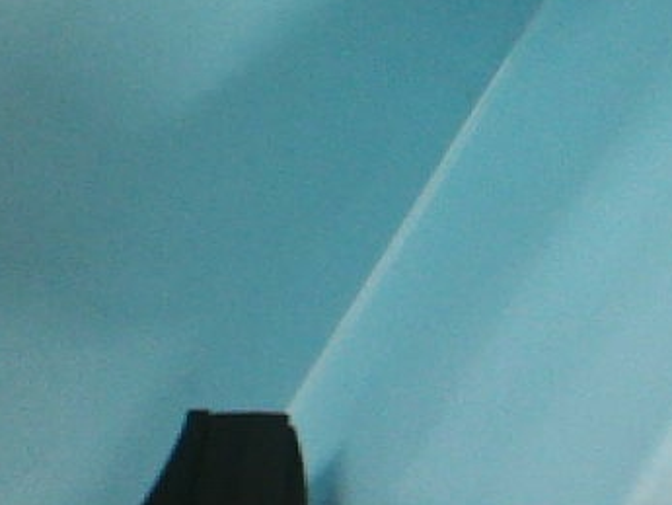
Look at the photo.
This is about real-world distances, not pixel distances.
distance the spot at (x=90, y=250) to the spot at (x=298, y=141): 4.2 cm
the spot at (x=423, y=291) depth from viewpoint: 14.9 cm
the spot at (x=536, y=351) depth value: 9.5 cm
